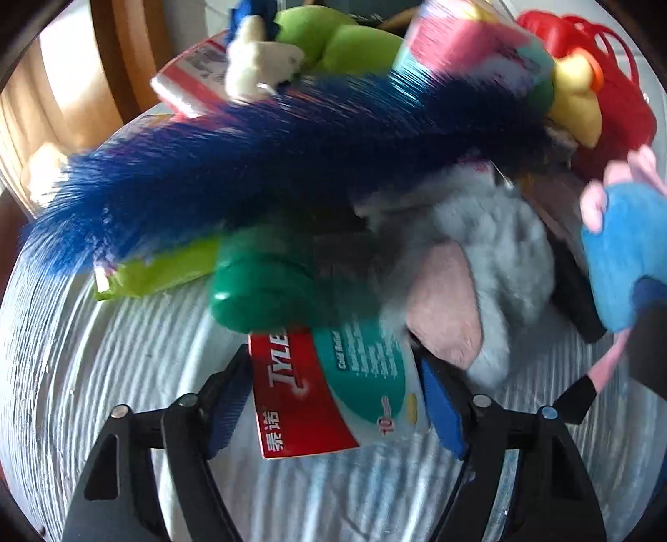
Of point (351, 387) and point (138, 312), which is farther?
point (138, 312)

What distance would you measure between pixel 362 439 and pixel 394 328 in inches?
1.92

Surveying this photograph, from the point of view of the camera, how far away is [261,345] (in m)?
0.10

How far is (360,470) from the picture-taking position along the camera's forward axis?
3.95 inches

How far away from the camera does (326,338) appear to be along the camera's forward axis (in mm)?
104

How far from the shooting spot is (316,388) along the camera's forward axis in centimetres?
9.3

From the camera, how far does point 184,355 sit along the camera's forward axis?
0.12 m

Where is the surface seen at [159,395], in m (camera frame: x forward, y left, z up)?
(0.110, 0.099, -0.065)

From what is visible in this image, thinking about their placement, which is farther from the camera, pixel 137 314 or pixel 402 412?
pixel 137 314

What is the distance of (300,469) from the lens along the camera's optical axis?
0.326ft

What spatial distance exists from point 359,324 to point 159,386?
0.12 m

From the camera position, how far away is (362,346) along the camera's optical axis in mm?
103

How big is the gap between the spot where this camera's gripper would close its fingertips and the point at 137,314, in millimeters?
131

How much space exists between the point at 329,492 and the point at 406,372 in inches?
2.86

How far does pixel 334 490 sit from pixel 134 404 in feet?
0.40

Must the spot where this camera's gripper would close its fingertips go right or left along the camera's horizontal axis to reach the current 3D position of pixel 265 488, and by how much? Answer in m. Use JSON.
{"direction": "left", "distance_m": 0.032}

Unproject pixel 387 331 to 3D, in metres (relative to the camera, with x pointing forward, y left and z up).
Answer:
(0.107, -0.023, -0.021)

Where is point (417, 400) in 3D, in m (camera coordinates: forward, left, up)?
(0.093, -0.035, -0.049)

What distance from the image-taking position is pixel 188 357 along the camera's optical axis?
12.4 centimetres

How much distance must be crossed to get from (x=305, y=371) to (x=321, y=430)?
0.080ft

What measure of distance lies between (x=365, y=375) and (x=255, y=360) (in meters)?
0.04

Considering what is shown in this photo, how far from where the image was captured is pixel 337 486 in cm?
9.5

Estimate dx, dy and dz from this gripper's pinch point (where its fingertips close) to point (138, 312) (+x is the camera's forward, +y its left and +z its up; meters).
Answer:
(0.004, 0.130, 0.014)

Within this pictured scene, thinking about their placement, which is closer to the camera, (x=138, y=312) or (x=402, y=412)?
(x=402, y=412)
